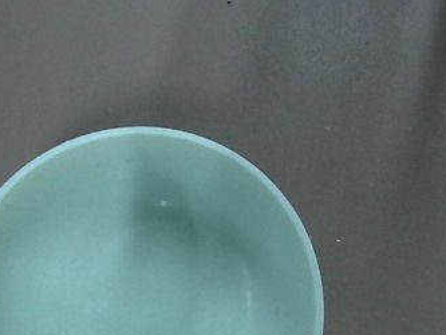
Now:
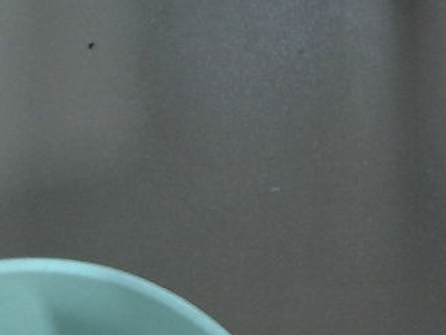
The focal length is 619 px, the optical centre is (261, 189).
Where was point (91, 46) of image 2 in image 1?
[229, 3]
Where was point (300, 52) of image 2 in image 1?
[367, 44]
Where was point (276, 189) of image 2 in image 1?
[328, 129]
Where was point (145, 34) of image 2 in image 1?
[267, 4]
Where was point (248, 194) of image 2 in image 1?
[308, 127]
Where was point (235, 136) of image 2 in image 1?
[309, 87]
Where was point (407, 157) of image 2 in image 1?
[419, 130]
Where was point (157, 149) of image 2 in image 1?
[256, 82]
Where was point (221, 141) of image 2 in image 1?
[299, 88]
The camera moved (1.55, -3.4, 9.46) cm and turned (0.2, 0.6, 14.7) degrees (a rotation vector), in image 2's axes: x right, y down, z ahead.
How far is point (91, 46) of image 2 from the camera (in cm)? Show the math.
Same point in image 1: (229, 3)
Lens distortion: small
Corrected for the turn = (229, 3) rotated by (-0.2, -0.6, -14.7) degrees = (177, 20)
Shift in x = 177 - 91 = 86 px
Pixels from centre = 177 - 261 = -84 px
Depth = (focal length * move right - pixels from centre * move ahead) / shift = (619 * 1.55 - (-84) * 9.46) / 86 = (959.45 - (-794.64)) / 86 = 1754.09 / 86 = 20.4 cm
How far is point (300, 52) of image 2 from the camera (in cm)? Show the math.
Same point in image 1: (367, 44)
Lens distortion: small
Corrected for the turn = (367, 44) rotated by (-0.2, -0.6, -14.7) degrees = (320, 25)
Shift in y = 25 - 52 = -27 px
Pixels from centre = 25 - 189 = -164 px
Depth = (focal length * move down - pixels from centre * move ahead) / shift = (619 * (-3.4) - (-164) * 9.46) / (-27) = (-2104.6 - (-1551.44)) / (-27) = -553.16 / (-27) = 20.5 cm
